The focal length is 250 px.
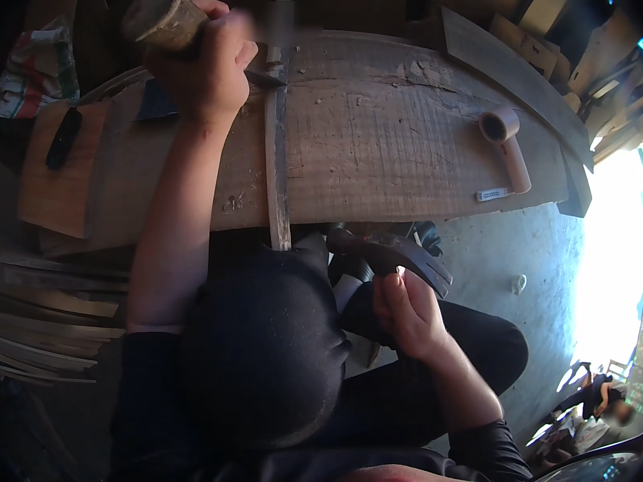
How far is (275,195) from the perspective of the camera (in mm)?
301

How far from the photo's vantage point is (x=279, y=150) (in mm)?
299

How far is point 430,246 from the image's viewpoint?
2.210ft

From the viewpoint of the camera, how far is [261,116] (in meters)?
0.30

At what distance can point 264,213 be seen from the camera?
0.31 meters

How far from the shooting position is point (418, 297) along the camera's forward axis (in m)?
0.24

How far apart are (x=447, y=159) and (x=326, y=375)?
350 millimetres

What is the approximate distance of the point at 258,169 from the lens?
0.31 m

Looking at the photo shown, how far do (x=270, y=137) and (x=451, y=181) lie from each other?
278 mm

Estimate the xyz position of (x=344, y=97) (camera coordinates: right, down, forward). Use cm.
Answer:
(3.2, -20.7, 31.5)

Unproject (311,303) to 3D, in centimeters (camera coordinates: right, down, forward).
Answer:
(-0.8, 4.6, 18.0)

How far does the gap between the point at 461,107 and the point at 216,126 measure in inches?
15.71

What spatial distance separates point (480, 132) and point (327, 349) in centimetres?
42.9

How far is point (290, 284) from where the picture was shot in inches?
7.12

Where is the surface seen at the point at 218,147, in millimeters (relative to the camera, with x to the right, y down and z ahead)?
(-87, -79, 185)

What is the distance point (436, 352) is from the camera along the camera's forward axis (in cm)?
23.7

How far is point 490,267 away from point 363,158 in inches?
27.75
